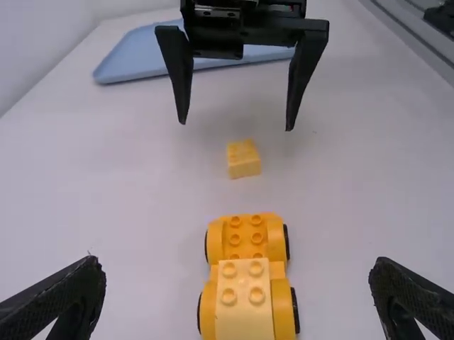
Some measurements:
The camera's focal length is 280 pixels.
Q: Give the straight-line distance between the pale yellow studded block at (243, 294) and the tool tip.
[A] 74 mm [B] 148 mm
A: [A] 74 mm
